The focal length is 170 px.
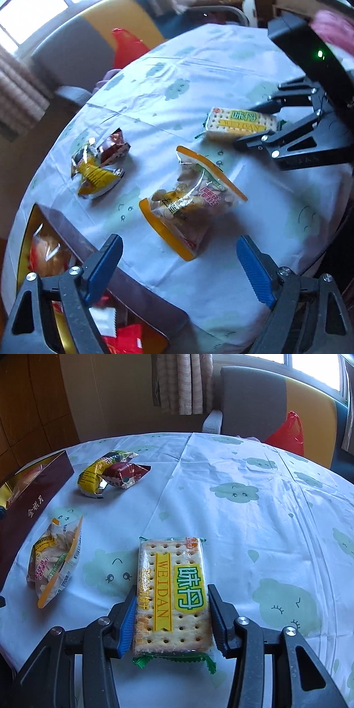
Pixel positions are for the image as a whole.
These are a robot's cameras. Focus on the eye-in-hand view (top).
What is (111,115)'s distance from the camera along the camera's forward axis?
0.997ft

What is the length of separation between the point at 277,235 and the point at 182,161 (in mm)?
120

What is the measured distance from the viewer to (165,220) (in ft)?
0.471

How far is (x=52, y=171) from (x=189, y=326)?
38.4 cm

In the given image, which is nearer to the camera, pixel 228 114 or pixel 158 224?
pixel 158 224

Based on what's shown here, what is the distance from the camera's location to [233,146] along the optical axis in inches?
7.42

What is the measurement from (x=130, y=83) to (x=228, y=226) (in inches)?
14.49

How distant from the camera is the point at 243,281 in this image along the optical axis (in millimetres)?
127

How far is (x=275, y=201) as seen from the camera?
15.0 centimetres

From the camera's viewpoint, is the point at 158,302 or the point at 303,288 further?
the point at 158,302

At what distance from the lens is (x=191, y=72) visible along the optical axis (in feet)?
0.954

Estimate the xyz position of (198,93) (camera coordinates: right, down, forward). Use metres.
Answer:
(0.036, -0.140, 0.255)

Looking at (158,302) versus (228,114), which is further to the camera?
(228,114)

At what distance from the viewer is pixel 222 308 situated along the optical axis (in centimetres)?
12.0

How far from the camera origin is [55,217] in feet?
0.636

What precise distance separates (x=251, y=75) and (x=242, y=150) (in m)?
0.177

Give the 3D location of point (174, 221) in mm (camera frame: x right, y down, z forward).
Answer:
(-2, 39, 143)
